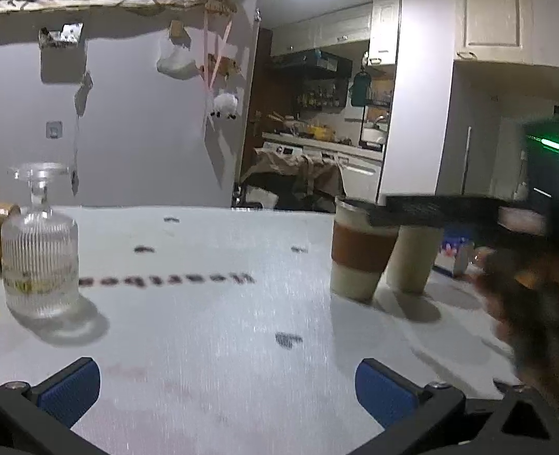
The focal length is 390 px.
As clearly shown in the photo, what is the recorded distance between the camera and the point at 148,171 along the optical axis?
1.26m

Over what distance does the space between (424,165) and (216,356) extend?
1.89m

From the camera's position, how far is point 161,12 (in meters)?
1.13

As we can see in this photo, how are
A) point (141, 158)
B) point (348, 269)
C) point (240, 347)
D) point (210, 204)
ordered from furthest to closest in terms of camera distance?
point (210, 204)
point (141, 158)
point (348, 269)
point (240, 347)

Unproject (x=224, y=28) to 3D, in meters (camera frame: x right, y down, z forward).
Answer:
(-0.170, -0.702, 1.228)

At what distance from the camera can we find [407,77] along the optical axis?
200.6 centimetres

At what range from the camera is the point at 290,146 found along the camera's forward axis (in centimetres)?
317.1

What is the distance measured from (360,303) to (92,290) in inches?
11.28

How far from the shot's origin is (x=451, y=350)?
34.6cm

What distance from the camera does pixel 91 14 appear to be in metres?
1.02

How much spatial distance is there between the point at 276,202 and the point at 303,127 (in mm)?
1947

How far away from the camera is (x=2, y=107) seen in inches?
37.88

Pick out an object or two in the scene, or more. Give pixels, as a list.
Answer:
- glass bottle (39, 250)

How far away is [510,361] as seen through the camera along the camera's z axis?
0.34 meters

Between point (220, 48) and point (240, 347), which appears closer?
point (240, 347)

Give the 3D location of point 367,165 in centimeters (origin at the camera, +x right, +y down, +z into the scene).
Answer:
(54.5, -38.9, 234.4)

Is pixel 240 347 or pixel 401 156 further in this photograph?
pixel 401 156

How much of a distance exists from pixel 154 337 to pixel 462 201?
253 mm
